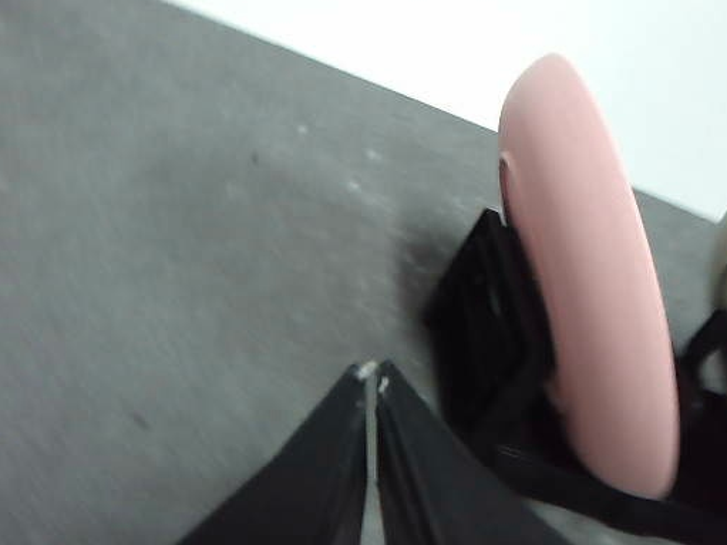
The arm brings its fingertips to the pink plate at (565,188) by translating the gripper 6.7 centimetres right, 0.4 centimetres up and 11.4 centimetres forward.
